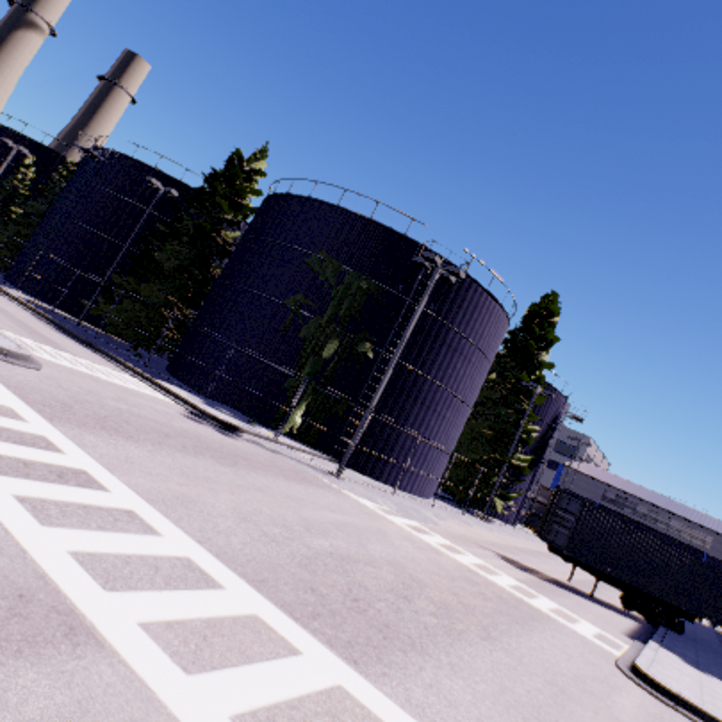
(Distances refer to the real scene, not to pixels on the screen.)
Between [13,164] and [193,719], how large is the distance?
205 ft

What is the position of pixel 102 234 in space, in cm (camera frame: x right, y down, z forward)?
(-1854, -939, 4234)

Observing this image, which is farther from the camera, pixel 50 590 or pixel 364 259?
pixel 364 259

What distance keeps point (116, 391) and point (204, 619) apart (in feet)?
46.6

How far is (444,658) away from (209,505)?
5.03m

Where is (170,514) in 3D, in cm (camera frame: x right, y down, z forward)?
(-301, 240, 977)

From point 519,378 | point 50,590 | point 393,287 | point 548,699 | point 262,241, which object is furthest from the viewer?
point 519,378

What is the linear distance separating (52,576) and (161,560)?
1759 mm

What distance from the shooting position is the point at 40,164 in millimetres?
55249

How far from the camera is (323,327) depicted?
97.3 ft

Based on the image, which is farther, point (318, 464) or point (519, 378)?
point (519, 378)

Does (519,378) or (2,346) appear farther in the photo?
(519,378)

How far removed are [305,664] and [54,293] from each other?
4176 centimetres

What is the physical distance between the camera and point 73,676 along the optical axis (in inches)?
191

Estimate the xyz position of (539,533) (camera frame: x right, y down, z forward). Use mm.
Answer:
(8471, 7980, 27112)

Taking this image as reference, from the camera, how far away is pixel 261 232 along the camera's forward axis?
33.4 m

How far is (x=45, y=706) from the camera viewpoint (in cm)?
442

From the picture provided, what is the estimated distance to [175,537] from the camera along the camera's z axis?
8.86 meters

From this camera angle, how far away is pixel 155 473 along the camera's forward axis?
11827mm

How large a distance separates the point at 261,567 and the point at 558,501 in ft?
65.1

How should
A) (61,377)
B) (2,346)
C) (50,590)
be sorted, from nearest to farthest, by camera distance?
(50,590)
(2,346)
(61,377)

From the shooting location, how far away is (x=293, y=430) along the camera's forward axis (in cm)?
2930

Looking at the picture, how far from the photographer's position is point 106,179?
43.3 m
